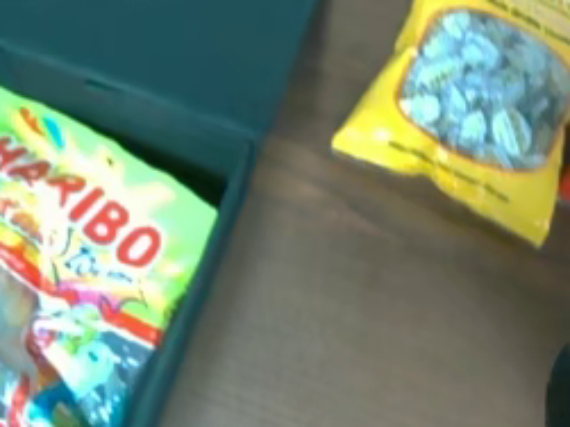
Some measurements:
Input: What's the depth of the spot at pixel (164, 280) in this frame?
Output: 34.7 centimetres
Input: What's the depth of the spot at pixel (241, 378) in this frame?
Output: 36.4 centimetres
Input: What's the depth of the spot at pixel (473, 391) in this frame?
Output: 37.6 centimetres
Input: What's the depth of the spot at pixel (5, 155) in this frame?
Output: 35.1 centimetres
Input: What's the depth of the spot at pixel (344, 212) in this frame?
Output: 38.9 centimetres
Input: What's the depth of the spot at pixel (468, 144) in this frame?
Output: 37.6 centimetres
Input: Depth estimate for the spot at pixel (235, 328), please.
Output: 36.9 centimetres
